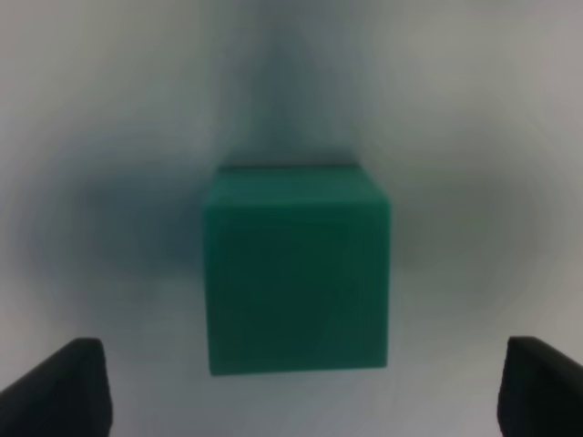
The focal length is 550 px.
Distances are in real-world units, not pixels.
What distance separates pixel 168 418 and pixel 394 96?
0.399 ft

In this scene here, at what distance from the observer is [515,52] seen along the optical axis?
0.152 m

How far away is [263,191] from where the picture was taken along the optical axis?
133 millimetres

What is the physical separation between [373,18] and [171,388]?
0.411 ft

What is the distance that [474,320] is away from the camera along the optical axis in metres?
0.173

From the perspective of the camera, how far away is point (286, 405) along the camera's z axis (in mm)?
179

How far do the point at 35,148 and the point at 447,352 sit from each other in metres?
0.137

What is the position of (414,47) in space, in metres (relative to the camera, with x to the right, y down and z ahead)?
(0.034, -0.046, 0.151)

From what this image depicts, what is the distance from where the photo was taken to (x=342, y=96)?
154mm

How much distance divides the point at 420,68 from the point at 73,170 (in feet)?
0.330

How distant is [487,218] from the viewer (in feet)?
0.538

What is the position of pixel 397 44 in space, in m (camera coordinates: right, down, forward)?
(0.029, -0.047, 0.151)

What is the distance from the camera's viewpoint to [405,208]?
0.163 metres

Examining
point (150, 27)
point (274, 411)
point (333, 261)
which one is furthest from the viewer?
point (274, 411)

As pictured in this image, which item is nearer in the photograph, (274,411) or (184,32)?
(184,32)

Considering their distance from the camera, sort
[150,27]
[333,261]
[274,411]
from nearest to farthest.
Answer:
1. [333,261]
2. [150,27]
3. [274,411]

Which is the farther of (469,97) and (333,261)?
(469,97)

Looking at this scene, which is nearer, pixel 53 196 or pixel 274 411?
pixel 53 196

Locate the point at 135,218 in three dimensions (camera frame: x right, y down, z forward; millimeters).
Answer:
(-45, 1, 161)

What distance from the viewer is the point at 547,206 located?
0.164 m

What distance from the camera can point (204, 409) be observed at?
178 millimetres

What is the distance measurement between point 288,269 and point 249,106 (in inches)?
2.07

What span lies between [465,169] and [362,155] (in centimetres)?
3.0
